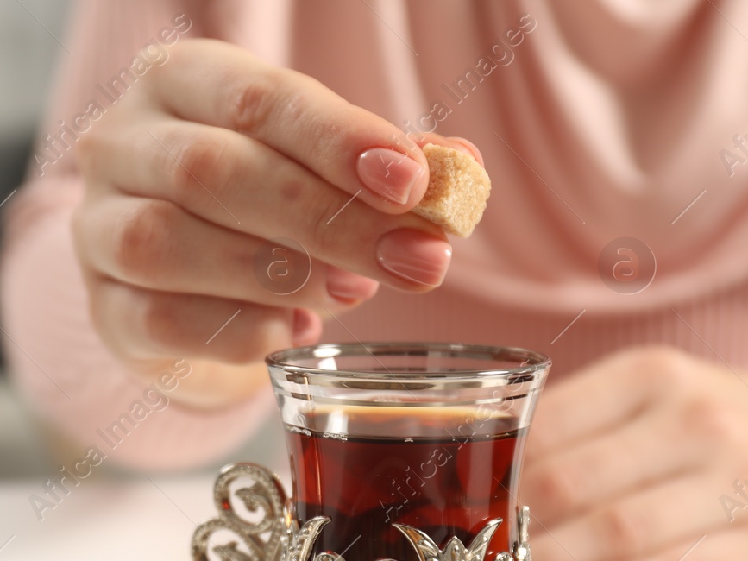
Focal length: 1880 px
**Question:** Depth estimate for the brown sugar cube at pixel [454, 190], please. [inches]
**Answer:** About 17 inches.

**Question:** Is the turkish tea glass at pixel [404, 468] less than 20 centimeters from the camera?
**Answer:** No.

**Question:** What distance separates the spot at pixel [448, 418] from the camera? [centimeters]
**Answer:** About 42 centimeters.

